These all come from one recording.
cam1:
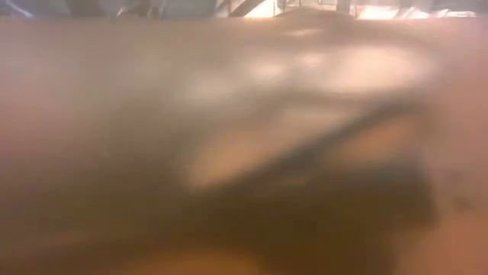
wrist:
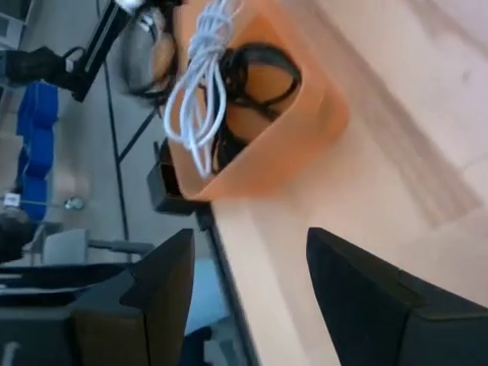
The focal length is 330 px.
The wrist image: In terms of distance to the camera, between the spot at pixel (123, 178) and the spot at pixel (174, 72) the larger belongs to the spot at pixel (123, 178).
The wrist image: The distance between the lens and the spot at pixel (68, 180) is 3.01 metres.
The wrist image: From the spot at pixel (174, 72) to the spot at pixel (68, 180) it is 3.14 metres.
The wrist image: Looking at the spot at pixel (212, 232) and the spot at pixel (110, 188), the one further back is the spot at pixel (110, 188).
